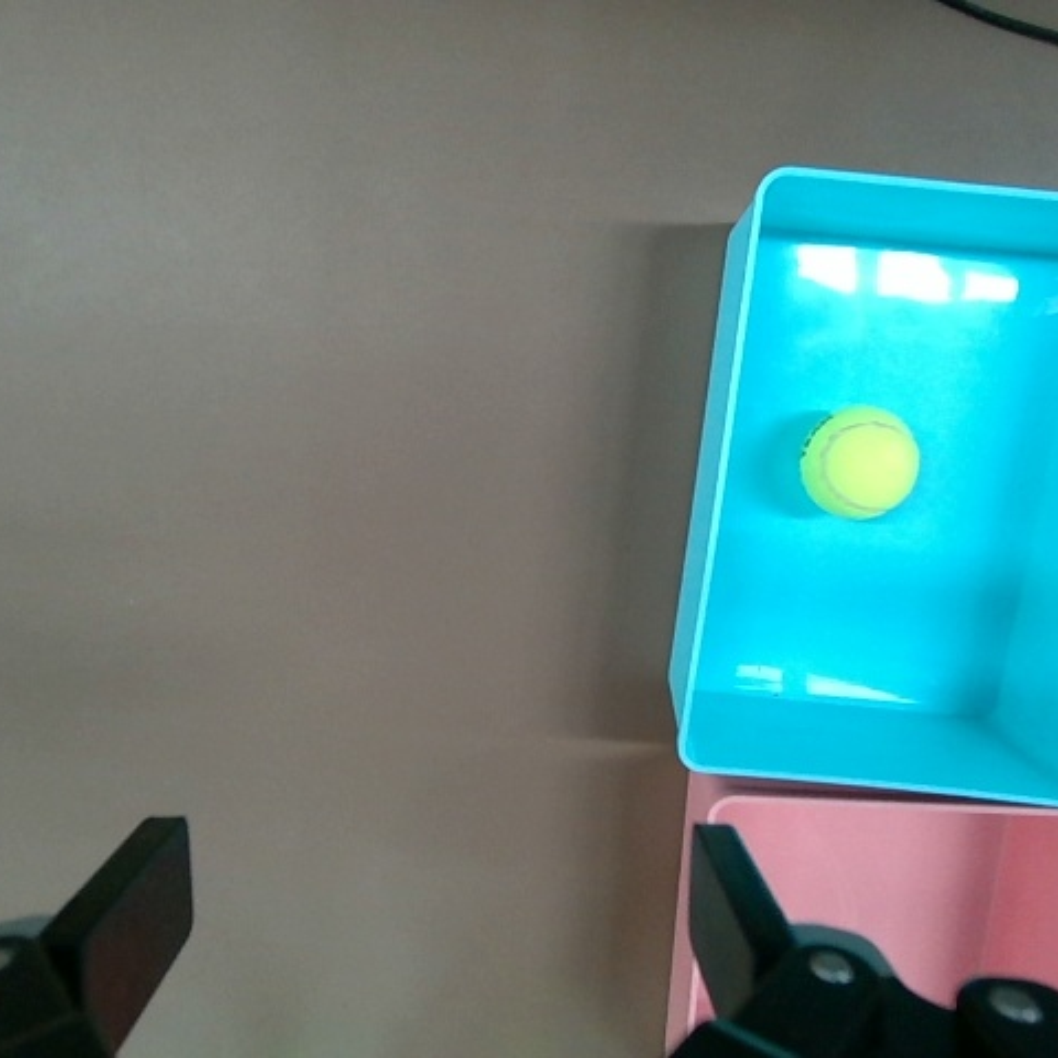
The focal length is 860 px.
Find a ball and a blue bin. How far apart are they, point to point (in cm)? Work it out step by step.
Ball: pixel (860, 463), depth ≈ 48.0 cm
Blue bin: pixel (708, 508), depth ≈ 47.6 cm
Offset in the image plane ≈ 9.1 cm
Depth offset = 48.0 − 47.6 = 0.4 cm
Distance = √(offset in the image plane² + depth offset²) = √(9.1² + 0.4²) = 9.1 cm
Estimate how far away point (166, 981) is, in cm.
62.5
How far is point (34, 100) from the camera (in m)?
0.503
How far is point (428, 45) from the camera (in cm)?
49.2
